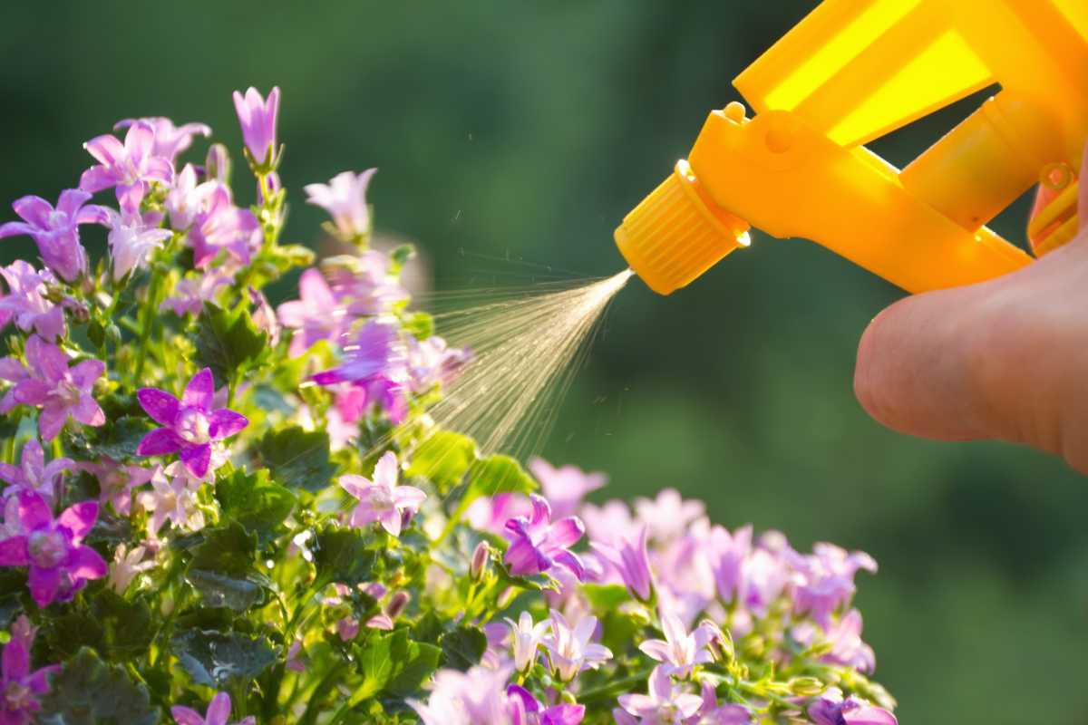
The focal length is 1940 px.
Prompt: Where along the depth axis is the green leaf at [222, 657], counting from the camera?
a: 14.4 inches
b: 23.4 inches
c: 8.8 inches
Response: a

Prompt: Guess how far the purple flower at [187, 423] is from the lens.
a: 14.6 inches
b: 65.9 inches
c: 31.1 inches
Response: a

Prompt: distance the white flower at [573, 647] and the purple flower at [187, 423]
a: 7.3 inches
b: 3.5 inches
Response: b

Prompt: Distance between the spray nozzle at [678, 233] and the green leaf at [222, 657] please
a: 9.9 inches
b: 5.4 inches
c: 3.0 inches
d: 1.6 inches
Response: b

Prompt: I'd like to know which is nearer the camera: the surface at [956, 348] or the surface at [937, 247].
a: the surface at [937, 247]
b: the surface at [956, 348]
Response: b

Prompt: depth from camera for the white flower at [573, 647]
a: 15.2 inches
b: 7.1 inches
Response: a

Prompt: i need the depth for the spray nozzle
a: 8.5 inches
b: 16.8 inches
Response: b

